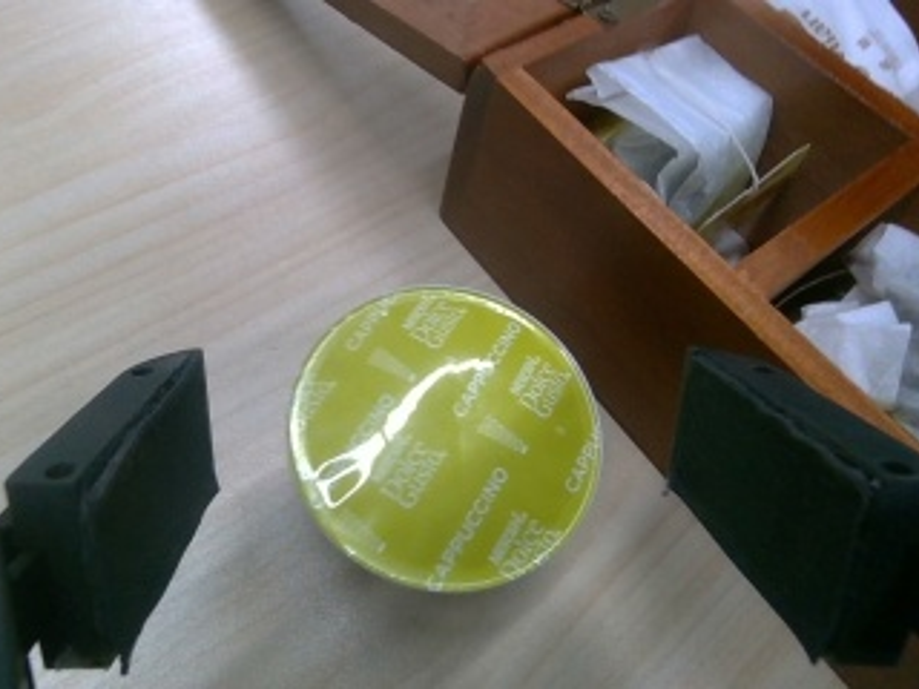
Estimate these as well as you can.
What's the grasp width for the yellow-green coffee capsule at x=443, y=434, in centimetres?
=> 5.2
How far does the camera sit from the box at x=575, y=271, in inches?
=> 5.1
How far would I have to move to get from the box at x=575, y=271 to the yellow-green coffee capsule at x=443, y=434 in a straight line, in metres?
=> 0.051
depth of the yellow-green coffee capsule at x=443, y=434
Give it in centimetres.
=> 10.3
